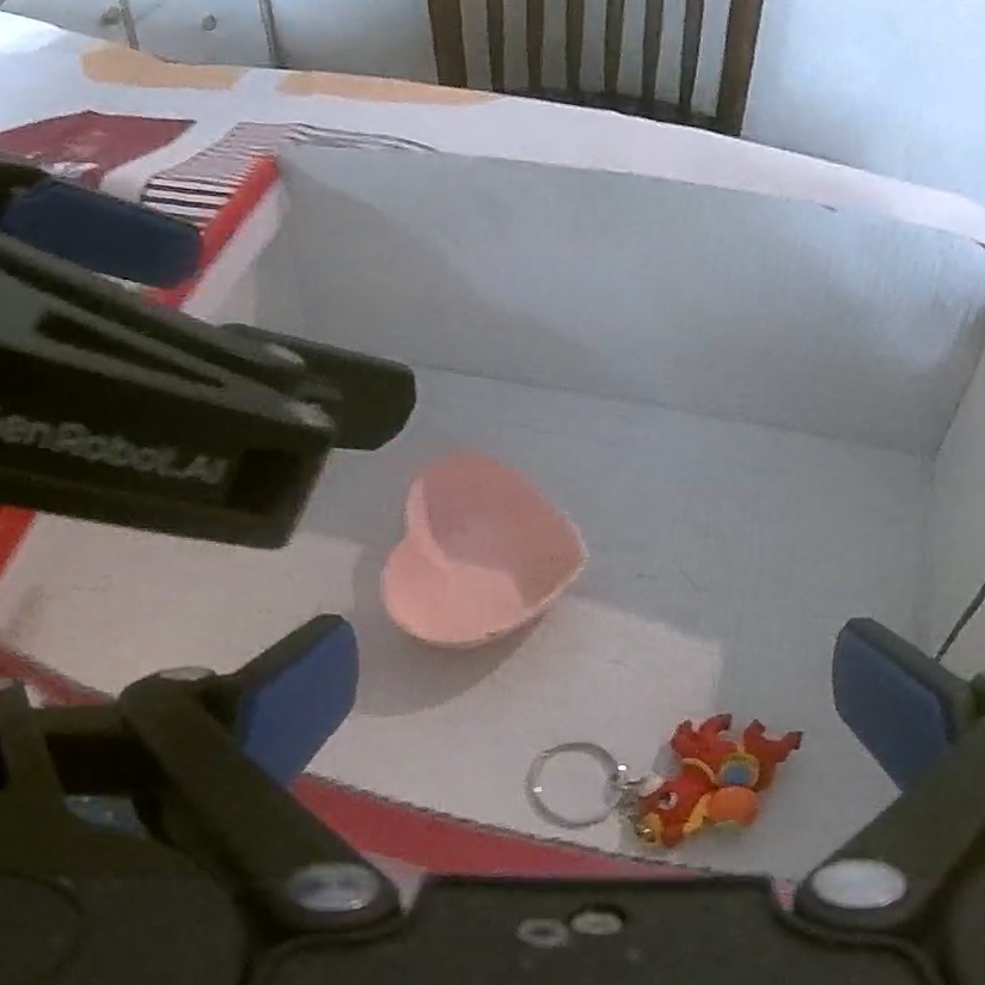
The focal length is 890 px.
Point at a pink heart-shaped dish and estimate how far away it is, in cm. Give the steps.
Position in the image: (488, 554)
Edges: (400, 628), (536, 487)
Span in pixels = √((536 - 400)² + (628 - 487)²) = 196 px
True span ≈ 7.0 cm
Distance = focal length × true span / span in pixels = 890 × 7.0 / 196 = 31.8 cm
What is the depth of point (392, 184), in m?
0.32
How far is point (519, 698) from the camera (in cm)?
28.8
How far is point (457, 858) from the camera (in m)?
0.16
